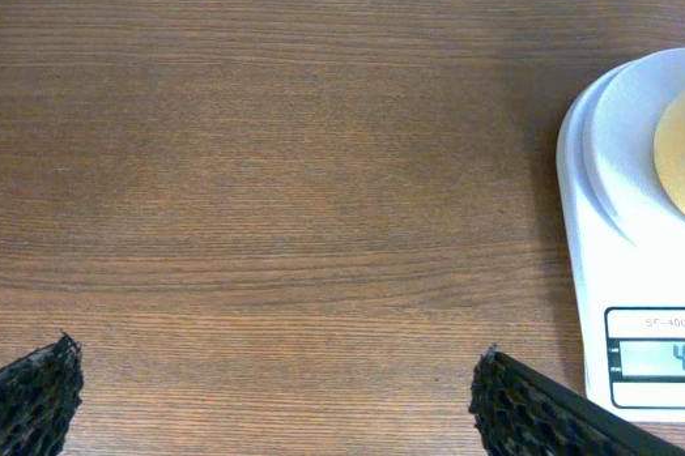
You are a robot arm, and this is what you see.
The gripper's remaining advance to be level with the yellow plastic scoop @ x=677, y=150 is 13.8 cm.
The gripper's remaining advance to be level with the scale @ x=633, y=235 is 14.2 cm.
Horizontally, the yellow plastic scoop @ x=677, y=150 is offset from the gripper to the right.
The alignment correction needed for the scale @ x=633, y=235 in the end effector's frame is 20.0 cm to the right and 4.1 cm down.
